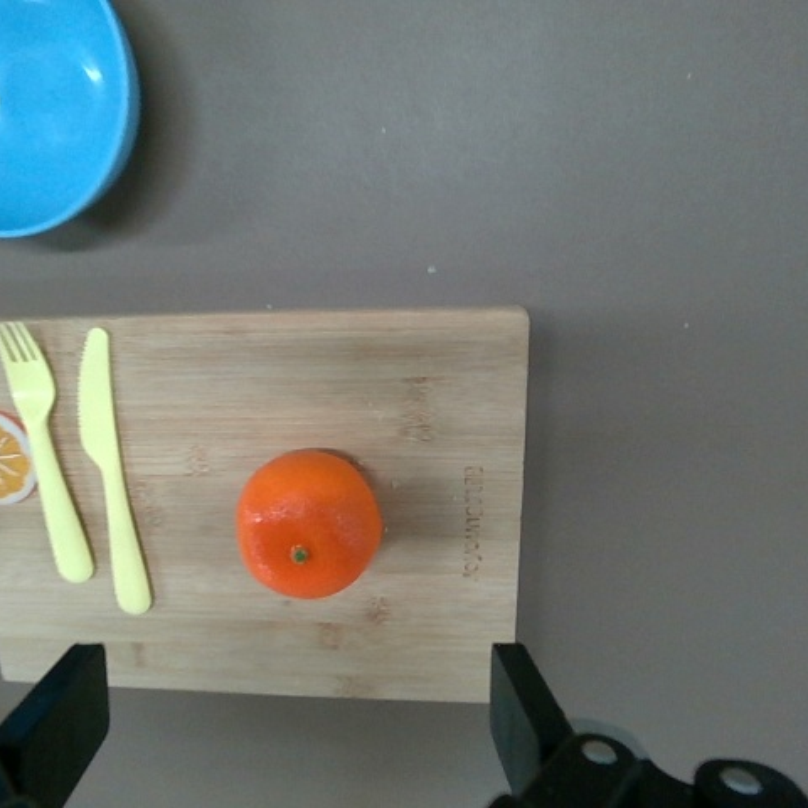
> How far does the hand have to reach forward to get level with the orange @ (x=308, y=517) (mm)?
150 mm in the pointing direction.
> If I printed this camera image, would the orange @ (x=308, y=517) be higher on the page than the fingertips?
Yes.
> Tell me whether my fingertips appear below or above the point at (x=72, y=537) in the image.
The fingertips appear below the point at (x=72, y=537) in the image.
